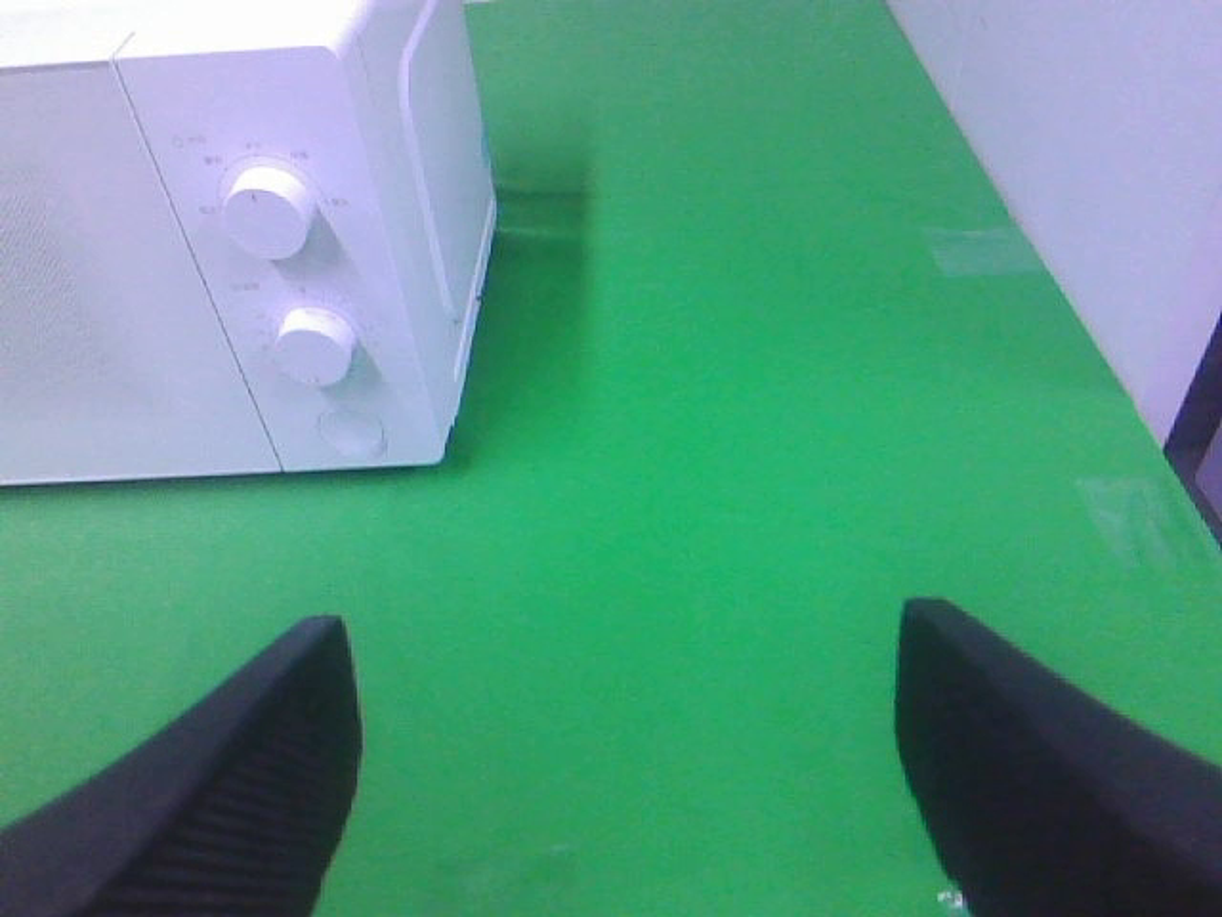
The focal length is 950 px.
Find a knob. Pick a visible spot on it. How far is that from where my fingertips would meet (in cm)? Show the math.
Where the fingertips would meet: pixel (613, 670), depth ~ 12.0 cm
Knob: pixel (270, 209), depth ~ 41.0 cm
Ahead = object depth - fingertip depth = 41.0 - 12.0 = 29.0 cm
Right of the fingertips ~ -14.6 cm
Down from the fingertips ~ -12.2 cm
Distance = sqrt(ahead**2 + right**2 + down**2) = sqrt(29.0**2 + (-14.6)**2 + (-12.2)**2) = 34.7 cm
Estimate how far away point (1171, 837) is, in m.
0.07
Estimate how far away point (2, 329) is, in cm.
47.5
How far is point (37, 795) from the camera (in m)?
0.07
